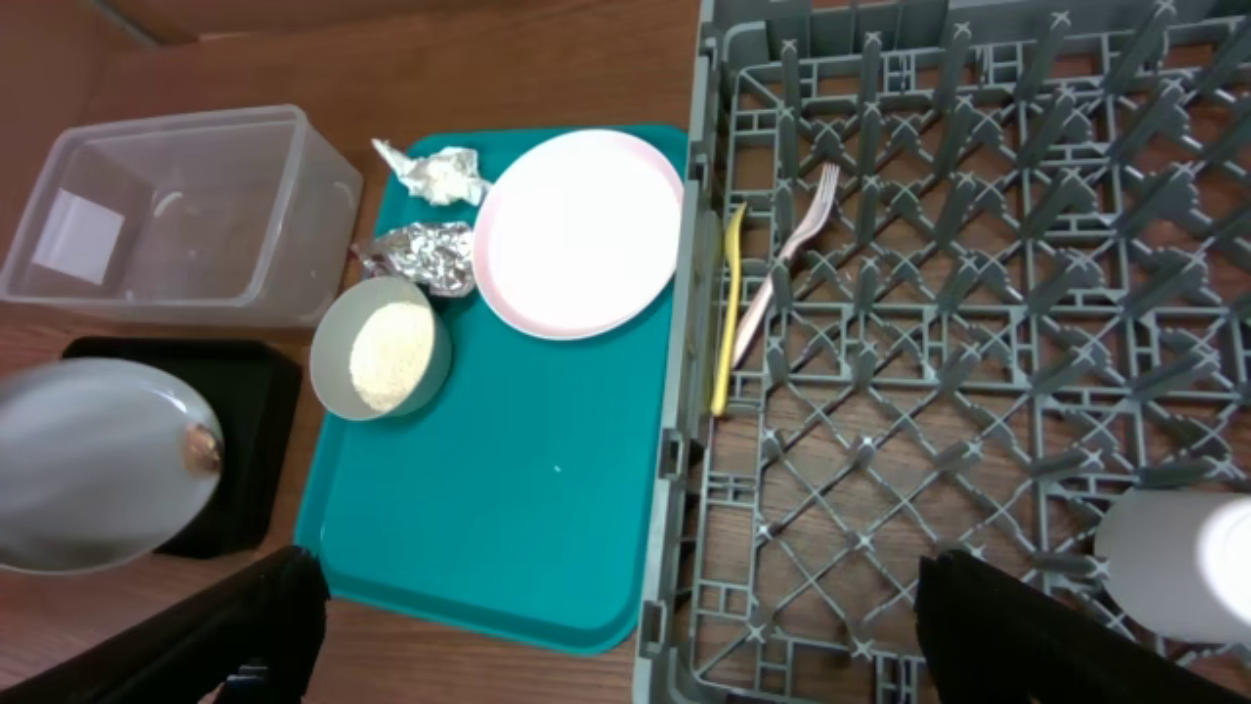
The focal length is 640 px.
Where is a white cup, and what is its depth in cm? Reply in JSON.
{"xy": [1173, 558], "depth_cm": 28.3}
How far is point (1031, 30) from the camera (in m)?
0.439
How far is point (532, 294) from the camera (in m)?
0.527
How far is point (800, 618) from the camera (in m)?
0.402
